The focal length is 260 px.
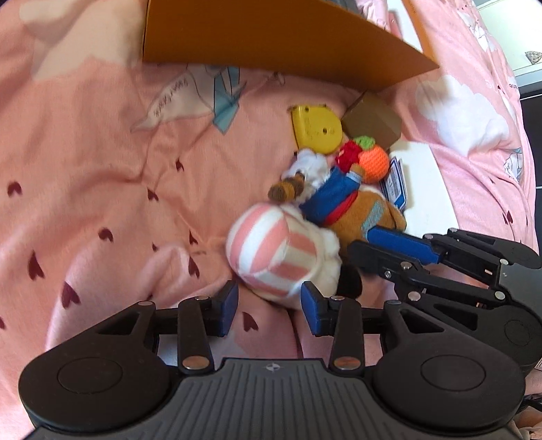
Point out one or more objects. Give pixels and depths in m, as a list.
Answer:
- striped plush bunny [282, 253]: 0.146 m

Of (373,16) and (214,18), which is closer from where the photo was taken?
(214,18)

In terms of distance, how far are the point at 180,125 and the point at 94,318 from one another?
17.2 cm

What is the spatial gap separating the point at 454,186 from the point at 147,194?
332 millimetres

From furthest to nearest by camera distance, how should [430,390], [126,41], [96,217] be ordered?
1. [126,41]
2. [96,217]
3. [430,390]

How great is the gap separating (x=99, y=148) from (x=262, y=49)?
162 mm

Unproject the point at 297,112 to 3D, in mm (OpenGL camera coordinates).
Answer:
(26, 108, -243)

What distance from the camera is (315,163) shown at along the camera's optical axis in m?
0.205

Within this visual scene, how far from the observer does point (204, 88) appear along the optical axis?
216mm

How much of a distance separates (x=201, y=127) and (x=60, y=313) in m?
0.190

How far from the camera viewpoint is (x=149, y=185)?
7.73 inches

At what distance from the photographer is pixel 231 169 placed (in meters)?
0.229

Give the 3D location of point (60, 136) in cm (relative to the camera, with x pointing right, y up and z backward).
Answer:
(-14.4, 5.9, -12.6)

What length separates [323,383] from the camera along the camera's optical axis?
0.170 ft

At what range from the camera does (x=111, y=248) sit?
0.405 ft

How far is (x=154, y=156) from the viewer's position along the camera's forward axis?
0.203m

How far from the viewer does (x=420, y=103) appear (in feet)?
0.919

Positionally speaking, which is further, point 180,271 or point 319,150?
point 319,150
